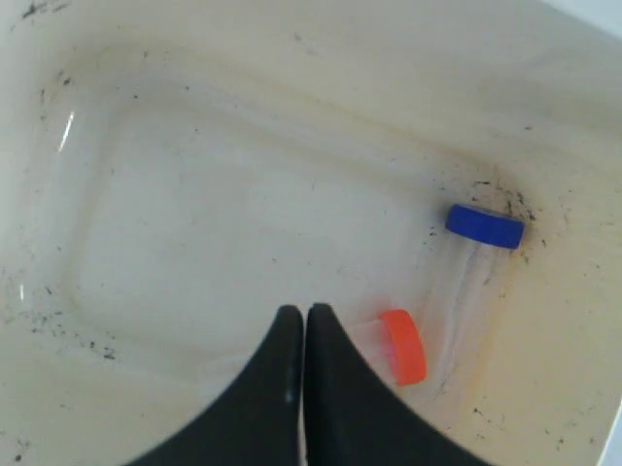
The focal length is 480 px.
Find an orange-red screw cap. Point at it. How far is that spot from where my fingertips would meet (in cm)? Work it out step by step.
Where the fingertips would meet: at (307, 338), depth: about 12.0 cm
Orange-red screw cap: at (398, 347), depth: about 24.3 cm
Forward = object depth - fingertip depth = 24.3 - 12.0 = 12.3 cm
Right of the fingertips: about 4.6 cm
Down from the fingertips: about 3.7 cm
Distance = sqrt(forward^2 + right^2 + down^2) = sqrt(12.3^2 + 4.6^2 + 3.7^2) = 13.6 cm
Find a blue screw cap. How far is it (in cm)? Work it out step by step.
Pixel: (484, 226)
Edge pixels: (447, 215), (521, 237)
Apparent size = sqrt((521 - 447)^2 + (237 - 215)^2) = 77 px
Physical size: about 3.7 cm
Depth = focal length * physical size / apparent size = 480 * 3.7 / 77 = 23.1 cm
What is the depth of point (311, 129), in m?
0.234
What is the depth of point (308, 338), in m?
0.099
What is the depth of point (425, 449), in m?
0.062
